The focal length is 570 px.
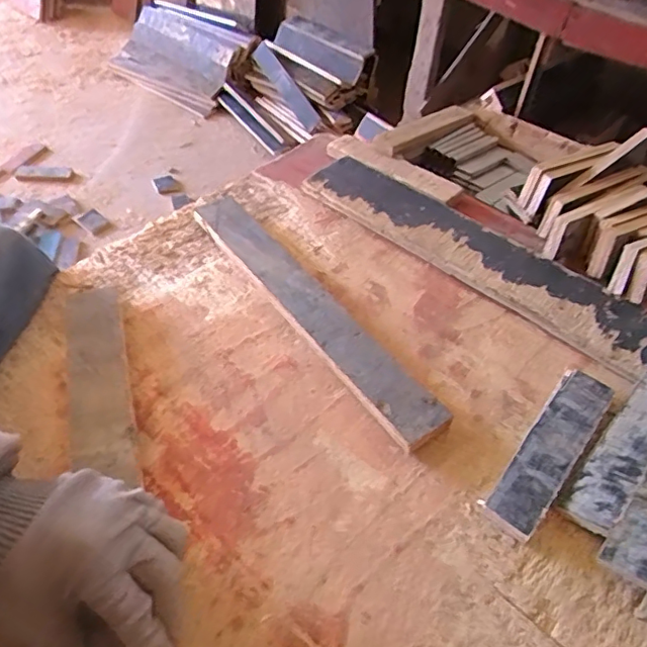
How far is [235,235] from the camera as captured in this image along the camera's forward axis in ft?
2.00

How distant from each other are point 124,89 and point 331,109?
2.606 ft

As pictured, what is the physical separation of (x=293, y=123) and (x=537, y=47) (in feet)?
2.41

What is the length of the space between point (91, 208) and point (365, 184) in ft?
3.94

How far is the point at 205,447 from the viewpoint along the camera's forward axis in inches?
18.19

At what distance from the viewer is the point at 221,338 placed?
543mm

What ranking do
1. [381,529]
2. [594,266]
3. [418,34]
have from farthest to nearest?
[418,34], [594,266], [381,529]

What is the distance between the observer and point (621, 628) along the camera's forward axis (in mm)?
377

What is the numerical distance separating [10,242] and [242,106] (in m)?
1.45

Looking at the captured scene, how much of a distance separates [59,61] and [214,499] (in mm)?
2267

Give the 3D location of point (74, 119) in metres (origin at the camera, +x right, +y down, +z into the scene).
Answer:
(-0.838, -0.685, 1.903)

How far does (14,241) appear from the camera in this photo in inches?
21.92

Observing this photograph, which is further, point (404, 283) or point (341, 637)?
point (404, 283)

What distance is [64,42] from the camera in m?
2.22

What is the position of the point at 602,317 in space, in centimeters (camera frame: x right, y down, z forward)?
(26.4, -0.5, 53.6)

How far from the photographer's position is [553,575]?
15.73 inches

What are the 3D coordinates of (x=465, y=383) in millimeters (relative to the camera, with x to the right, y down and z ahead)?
(126, 53, 502)

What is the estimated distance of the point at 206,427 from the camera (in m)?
0.47

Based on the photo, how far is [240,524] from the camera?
1.386 feet

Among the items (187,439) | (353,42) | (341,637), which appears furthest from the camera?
(353,42)

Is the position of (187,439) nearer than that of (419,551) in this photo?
No

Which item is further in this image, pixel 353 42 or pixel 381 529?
pixel 353 42

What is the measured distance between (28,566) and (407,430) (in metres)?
0.28
